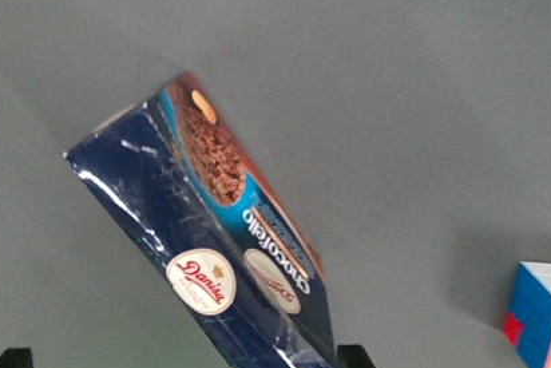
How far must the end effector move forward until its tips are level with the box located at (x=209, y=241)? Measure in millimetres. 31
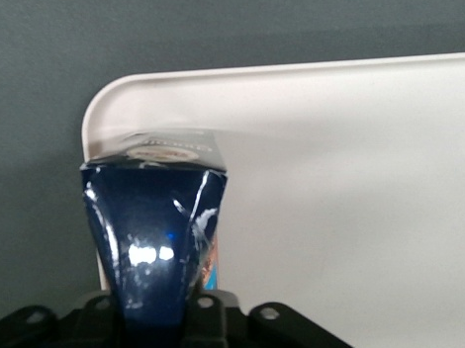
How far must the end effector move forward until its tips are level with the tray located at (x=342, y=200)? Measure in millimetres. 46
